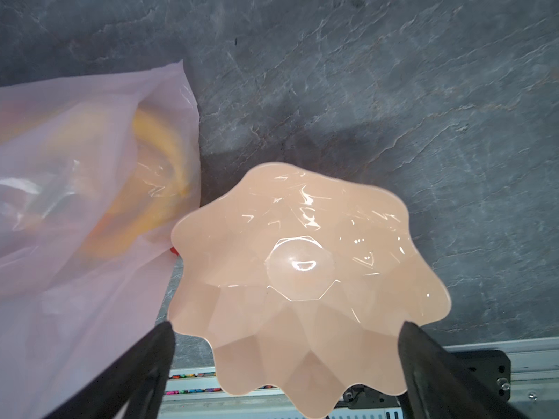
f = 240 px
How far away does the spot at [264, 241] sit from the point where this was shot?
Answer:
0.259 meters.
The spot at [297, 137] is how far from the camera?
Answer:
0.232 meters.
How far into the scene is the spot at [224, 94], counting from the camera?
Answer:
0.230 meters.
